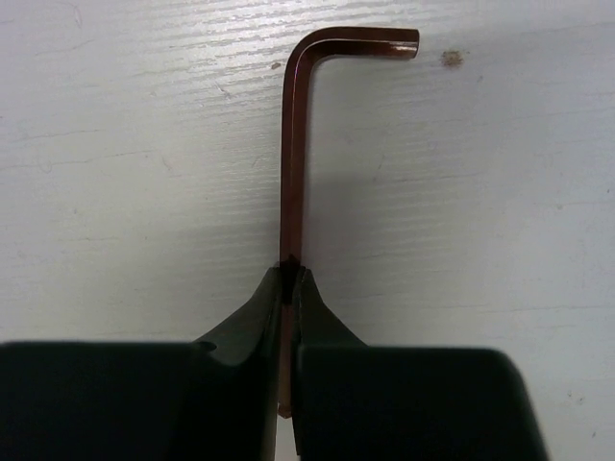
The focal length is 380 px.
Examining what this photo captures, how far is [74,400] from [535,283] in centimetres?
15.8

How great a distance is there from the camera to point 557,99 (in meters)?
0.121

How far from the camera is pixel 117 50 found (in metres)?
0.122

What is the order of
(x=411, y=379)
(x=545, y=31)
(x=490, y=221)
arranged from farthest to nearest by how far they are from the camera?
1. (x=490, y=221)
2. (x=545, y=31)
3. (x=411, y=379)

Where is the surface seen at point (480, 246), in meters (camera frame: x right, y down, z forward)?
(0.065, 0.004, 0.142)

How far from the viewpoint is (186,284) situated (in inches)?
6.09

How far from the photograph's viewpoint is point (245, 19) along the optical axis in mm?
117

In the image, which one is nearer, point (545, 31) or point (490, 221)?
point (545, 31)

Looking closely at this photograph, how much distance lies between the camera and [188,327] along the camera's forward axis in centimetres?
16.3

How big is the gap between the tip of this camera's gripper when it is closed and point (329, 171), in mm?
45

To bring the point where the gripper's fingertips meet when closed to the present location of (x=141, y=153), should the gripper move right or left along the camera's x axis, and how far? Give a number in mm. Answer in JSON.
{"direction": "left", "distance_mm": 53}

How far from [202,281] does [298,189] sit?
0.056 metres

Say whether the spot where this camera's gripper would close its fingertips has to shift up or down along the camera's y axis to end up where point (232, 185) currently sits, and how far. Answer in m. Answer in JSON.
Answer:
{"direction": "up", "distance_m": 0.035}

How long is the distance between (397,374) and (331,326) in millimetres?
58

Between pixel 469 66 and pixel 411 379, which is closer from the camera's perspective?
pixel 411 379

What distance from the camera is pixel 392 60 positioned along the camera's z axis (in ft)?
0.390

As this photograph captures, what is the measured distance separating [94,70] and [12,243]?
81mm

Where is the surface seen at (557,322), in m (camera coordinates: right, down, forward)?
(0.102, 0.035, 0.152)

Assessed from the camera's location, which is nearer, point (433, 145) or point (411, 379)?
point (411, 379)

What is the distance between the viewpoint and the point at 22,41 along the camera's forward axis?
122 mm

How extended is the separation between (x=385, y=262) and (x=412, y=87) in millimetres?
64

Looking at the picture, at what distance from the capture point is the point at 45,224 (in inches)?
5.81

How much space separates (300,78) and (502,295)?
113mm

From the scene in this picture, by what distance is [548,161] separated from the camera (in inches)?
5.05

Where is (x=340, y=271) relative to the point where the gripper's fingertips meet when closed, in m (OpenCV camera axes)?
(0.019, -0.003, -0.001)

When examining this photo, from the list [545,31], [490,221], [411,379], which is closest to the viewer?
[411,379]

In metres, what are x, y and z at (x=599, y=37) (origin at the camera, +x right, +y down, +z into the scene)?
(0.089, -0.060, 0.113)
